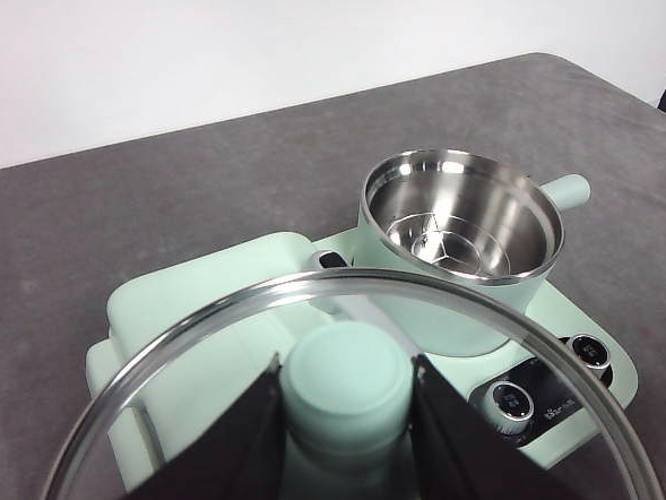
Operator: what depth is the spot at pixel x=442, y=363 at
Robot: Depth: 15.2 in.
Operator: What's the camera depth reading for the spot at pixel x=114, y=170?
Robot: The camera is 24.1 in from the spot at pixel x=114, y=170.
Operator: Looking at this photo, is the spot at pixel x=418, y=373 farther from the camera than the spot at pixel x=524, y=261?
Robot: no
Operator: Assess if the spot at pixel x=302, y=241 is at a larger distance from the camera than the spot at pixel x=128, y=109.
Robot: no
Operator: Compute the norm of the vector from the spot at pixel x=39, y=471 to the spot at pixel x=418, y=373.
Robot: ~14.3 in
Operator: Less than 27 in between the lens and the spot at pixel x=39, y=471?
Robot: yes
